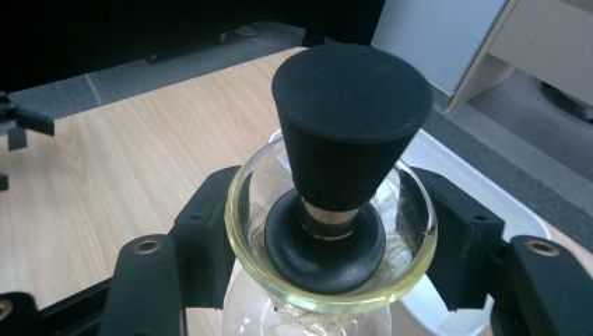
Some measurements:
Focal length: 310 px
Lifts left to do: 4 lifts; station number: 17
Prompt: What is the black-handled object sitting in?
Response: Glass

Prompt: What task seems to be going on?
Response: Gripping a glass vessel

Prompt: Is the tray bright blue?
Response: No, the tray is white

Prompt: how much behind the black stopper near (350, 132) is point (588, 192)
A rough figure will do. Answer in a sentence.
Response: That's about 1239 millimeters.

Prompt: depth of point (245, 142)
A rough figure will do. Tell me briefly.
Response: About 455 millimeters from the camera.

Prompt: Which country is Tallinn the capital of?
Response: Estonia

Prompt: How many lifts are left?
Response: 4 lifts

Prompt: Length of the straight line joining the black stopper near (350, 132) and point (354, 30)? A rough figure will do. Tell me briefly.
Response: Roughly 1945 millimeters.

